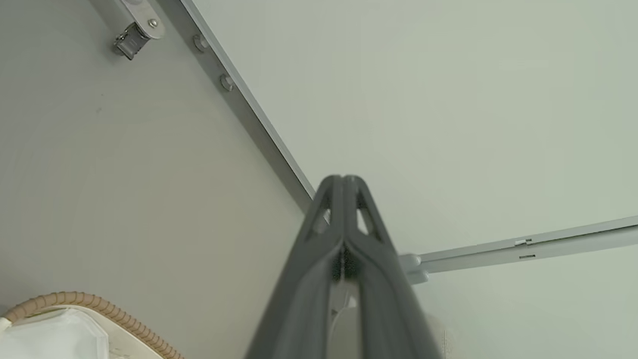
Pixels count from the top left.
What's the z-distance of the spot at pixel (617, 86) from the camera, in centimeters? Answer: Close to 55.6 centimeters.
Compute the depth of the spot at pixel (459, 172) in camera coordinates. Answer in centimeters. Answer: Looks like 74.0 centimeters.
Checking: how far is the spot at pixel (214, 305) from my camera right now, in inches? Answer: Maybe 25.3 inches.
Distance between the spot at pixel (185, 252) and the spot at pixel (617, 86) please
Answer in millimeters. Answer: Best guess: 747 millimeters.
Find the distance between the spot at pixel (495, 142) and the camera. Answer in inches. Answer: 26.6 inches or so.
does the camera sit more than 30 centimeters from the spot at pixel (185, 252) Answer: Yes
